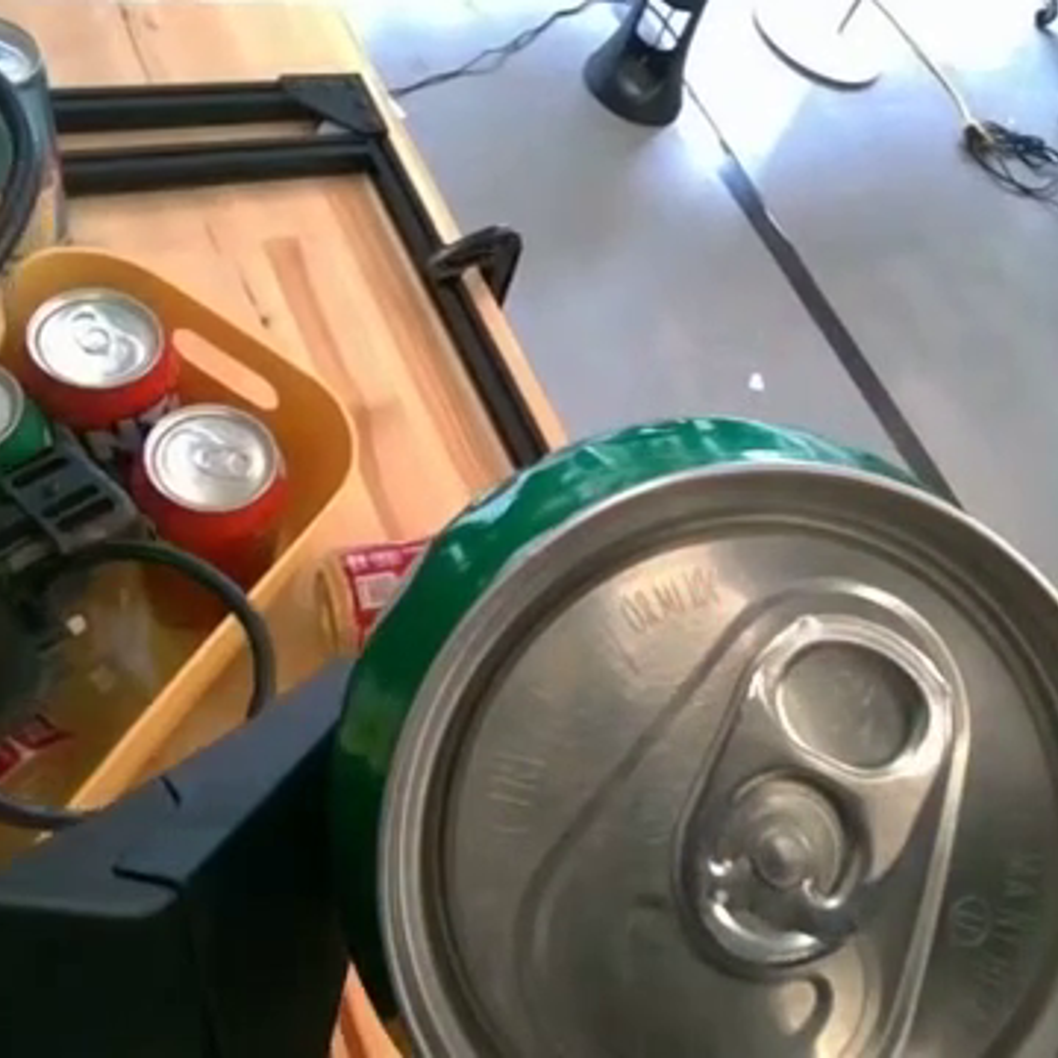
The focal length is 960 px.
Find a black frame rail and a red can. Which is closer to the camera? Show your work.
Black frame rail: at (324, 101), depth ≈ 68.2 cm
Red can: at (101, 354), depth ≈ 41.5 cm
Depths: 41.5 < 68.2
Closer to the camera: red can
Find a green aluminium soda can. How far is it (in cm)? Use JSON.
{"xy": [742, 806], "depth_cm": 7.3}
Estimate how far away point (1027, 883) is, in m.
0.07
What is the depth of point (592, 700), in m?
0.07
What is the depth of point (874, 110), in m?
2.66
